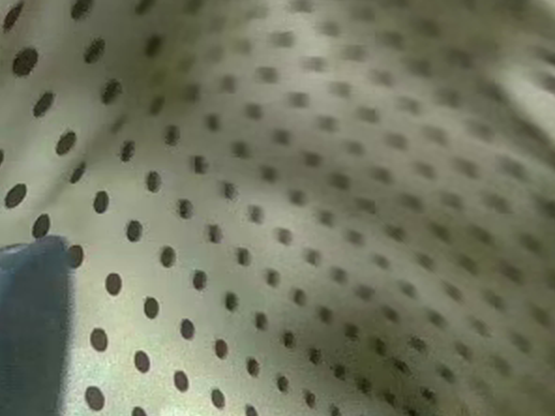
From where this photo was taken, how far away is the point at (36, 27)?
Approximately 0.091 m

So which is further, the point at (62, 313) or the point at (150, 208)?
The point at (150, 208)

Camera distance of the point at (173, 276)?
Approximately 0.148 m

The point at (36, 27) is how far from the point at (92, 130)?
Approximately 0.035 m

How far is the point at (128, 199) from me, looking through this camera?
Approximately 0.141 m

